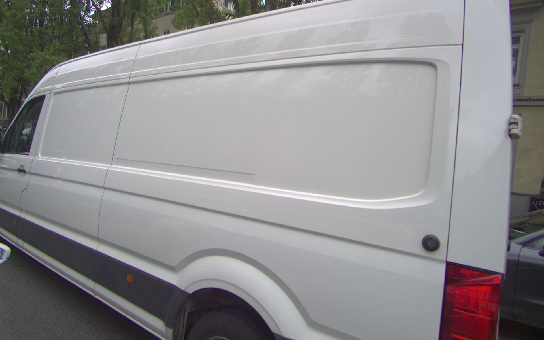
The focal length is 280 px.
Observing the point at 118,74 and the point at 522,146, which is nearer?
the point at 522,146

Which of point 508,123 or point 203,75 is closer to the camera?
point 508,123

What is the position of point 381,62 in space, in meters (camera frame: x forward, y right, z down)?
(1.09, 0.42, -0.43)

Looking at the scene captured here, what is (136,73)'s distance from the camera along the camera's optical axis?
2.37 m

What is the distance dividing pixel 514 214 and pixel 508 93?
18.4 inches

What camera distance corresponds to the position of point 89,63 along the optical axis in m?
2.88

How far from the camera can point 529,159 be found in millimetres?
1030

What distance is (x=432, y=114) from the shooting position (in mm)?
1003

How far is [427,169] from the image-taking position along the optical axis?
1.04 metres

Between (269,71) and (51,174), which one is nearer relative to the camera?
(269,71)

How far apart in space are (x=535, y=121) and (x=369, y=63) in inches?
26.3

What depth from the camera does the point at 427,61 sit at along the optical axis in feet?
3.46

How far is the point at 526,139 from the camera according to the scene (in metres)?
1.07

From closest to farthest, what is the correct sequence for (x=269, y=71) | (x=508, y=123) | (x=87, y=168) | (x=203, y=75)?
(x=508, y=123) → (x=269, y=71) → (x=203, y=75) → (x=87, y=168)

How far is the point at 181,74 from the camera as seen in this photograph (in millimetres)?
2037

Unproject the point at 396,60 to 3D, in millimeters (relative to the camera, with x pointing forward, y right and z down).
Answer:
(1084, 478, -437)

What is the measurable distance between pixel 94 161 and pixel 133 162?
1.91 ft

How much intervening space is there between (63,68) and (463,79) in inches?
152

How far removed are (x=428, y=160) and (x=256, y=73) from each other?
954mm

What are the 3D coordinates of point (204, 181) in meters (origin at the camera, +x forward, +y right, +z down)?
(1.84, -0.45, 0.02)

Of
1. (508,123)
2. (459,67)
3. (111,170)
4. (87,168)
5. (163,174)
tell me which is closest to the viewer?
(459,67)

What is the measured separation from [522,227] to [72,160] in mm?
3307

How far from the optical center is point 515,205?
102cm
